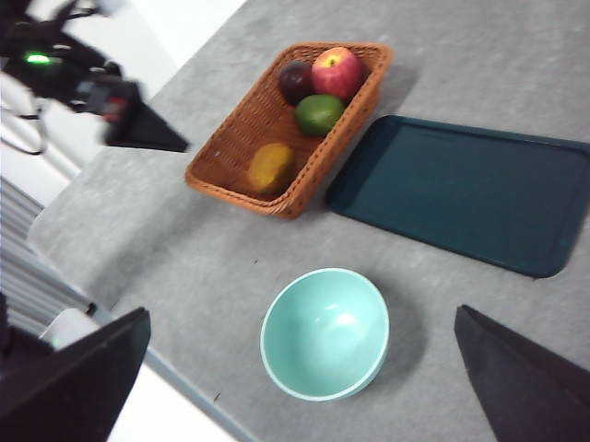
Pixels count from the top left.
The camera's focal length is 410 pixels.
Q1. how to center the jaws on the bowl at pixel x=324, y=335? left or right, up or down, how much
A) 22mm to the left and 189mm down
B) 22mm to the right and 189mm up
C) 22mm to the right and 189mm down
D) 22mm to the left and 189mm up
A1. C

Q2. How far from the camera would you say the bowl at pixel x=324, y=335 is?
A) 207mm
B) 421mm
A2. B

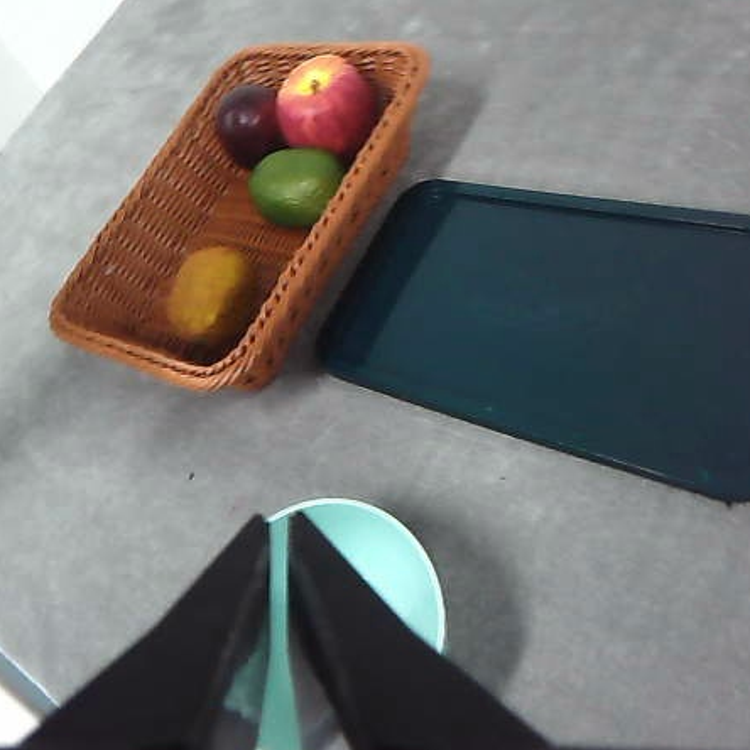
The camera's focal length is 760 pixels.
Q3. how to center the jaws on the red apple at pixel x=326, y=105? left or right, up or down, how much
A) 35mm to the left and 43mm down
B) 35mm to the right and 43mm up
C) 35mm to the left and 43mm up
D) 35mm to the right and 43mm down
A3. B

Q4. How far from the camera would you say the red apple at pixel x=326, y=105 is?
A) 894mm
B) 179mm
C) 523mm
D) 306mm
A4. C

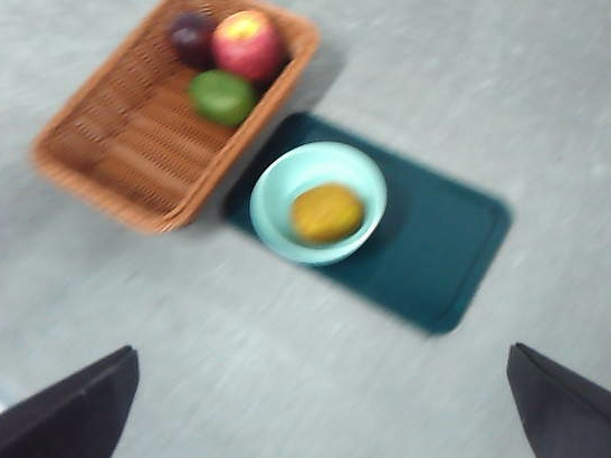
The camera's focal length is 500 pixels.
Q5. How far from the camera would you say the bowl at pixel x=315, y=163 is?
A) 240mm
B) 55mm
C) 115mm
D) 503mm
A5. D

